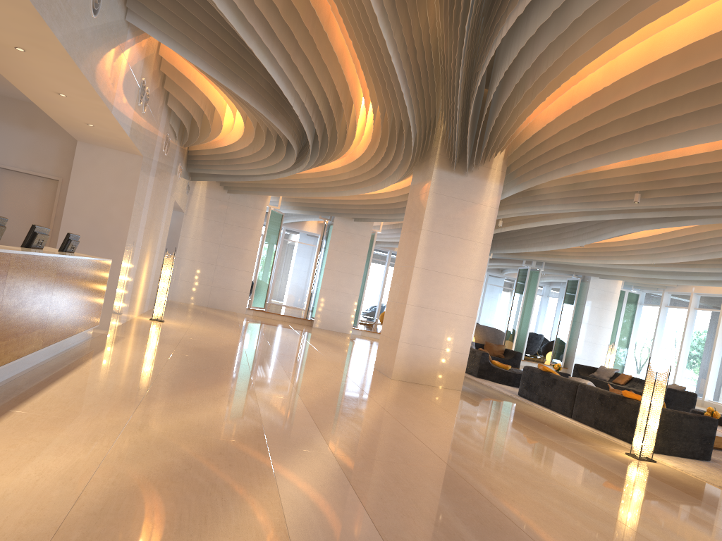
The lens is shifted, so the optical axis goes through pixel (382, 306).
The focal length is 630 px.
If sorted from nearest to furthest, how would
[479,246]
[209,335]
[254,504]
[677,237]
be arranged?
[254,504]
[479,246]
[209,335]
[677,237]

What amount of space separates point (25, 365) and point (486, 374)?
31.3ft

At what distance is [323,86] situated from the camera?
8032 mm

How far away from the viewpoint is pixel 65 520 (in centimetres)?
273

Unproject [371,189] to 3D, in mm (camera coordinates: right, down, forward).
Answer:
(-233, -2557, 13604)

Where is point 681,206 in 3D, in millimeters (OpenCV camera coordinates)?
(4504, -1506, 9426)

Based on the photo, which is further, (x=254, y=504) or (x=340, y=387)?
(x=340, y=387)

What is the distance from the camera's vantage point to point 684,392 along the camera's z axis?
14.0 meters

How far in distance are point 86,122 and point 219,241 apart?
11.6 metres

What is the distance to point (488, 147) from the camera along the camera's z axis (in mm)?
9983

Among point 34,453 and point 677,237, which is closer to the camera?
point 34,453

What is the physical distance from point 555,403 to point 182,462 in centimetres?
749

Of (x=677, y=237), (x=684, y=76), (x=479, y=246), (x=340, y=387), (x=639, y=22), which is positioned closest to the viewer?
(x=639, y=22)

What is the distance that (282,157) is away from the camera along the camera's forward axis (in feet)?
40.5

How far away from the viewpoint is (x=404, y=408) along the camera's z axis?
7.52 metres

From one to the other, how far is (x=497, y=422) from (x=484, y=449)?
6.35 ft

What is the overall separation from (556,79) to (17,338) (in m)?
5.98

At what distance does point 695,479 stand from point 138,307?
980 centimetres

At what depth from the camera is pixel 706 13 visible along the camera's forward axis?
17.3 ft

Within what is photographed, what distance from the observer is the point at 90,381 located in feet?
18.3

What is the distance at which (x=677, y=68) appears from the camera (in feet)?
19.2

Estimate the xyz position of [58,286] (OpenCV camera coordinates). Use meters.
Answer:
(-3.04, -0.19, 5.87)

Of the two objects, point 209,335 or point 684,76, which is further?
point 209,335
